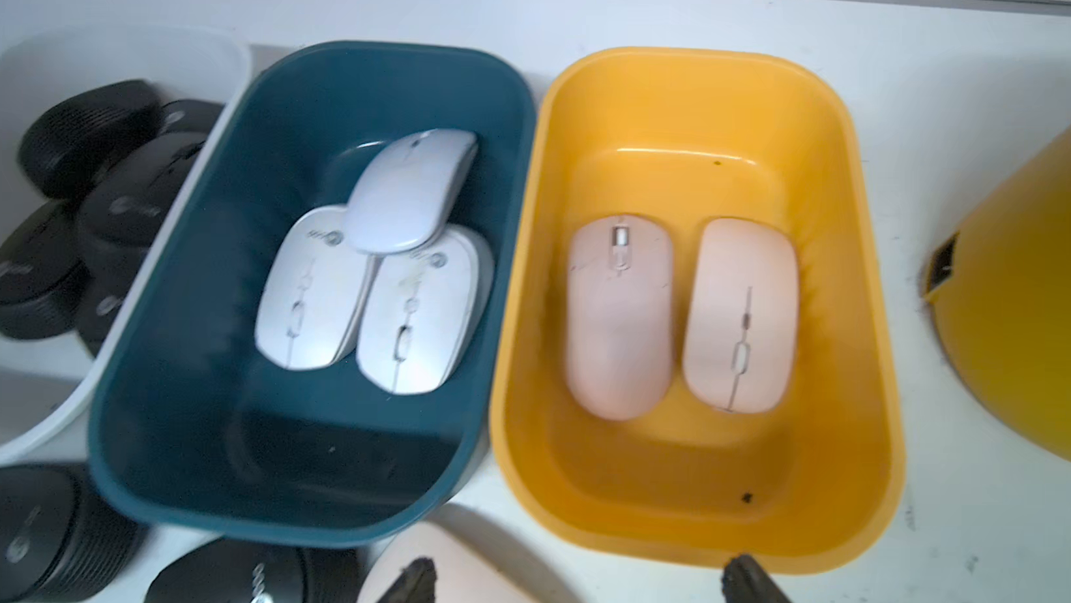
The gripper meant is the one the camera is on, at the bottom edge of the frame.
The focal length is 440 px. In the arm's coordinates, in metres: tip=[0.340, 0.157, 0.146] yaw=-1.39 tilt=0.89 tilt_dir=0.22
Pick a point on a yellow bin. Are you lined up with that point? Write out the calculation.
Yellow bin: at (868, 348)
Going straight down, the gripper lands at: (595, 557)
Gap right in the image ≈ 0.119 m
Gap up in the image ≈ 0.080 m
Image right, in the arm's axes = (cos(yaw), sin(yaw)) = (cos(-1.39), sin(-1.39)) = (0.180, -0.984)
Image up, in the arm's axes = (-sin(yaw), cos(yaw)) = (0.984, 0.180)
Move = gap right × image right + gap up × image up = 0.119 × (0.180, -0.984) + 0.080 × (0.984, 0.180) = (0.100, -0.103) m
Goal = tip + move = (0.340, 0.157) + (0.100, -0.103) = (0.440, 0.054) m
Distance to move = √(0.100² + (-0.103)²) = 0.144 m
Lined up (within 0.02 m)? 0.144 ≥ 0.02, so no
